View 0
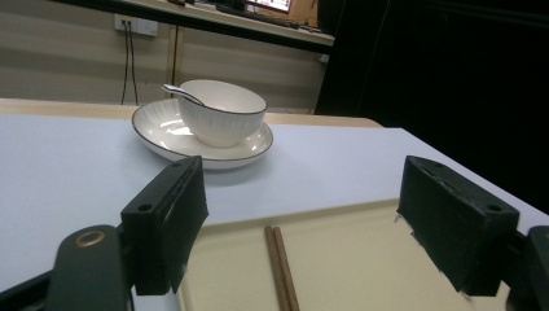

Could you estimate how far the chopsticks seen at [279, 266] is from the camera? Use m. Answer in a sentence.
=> The range from the camera to the chopsticks seen at [279, 266] is 0.235 metres.
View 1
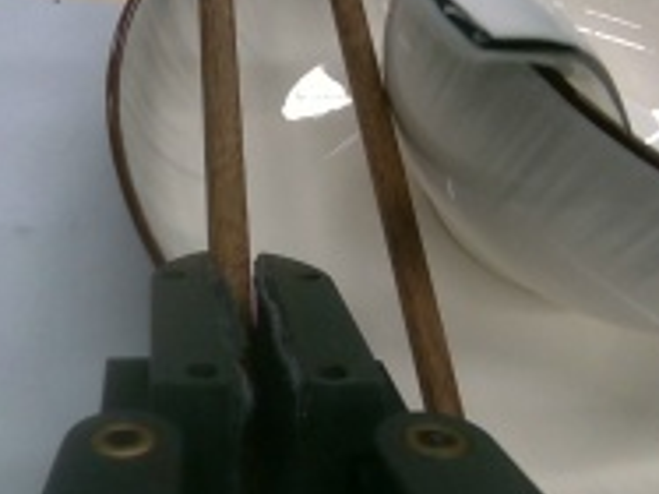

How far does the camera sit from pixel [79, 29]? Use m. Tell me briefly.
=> The distance between the lens and pixel [79, 29] is 0.194 metres.
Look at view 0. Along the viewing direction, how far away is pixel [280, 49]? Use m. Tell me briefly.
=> The distance from the camera to pixel [280, 49] is 1.729 metres.
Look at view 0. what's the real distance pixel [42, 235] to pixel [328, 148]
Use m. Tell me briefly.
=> Straight-line distance, pixel [42, 235] to pixel [328, 148]: 0.388 metres.
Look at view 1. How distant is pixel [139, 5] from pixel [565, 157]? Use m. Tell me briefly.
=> The straight-line distance between pixel [565, 157] and pixel [139, 5] is 0.092 metres.
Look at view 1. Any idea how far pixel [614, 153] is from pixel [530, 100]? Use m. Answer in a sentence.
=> The vector from pixel [614, 153] to pixel [530, 100] has a length of 0.014 metres.
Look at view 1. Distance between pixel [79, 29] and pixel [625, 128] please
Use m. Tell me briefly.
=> distance from pixel [79, 29] to pixel [625, 128] is roughly 0.134 metres
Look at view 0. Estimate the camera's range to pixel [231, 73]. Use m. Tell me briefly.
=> The depth of pixel [231, 73] is 1.658 metres.
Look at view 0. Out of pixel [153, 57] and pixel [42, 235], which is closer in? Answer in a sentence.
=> Pixel [153, 57] and pixel [42, 235] differ in depth, and the closer of them is pixel [42, 235].
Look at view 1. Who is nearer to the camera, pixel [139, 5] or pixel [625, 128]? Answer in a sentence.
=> Of pixel [139, 5] and pixel [625, 128], the camera is closer to pixel [625, 128].
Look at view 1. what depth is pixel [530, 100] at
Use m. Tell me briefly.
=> The depth at pixel [530, 100] is 0.128 metres.
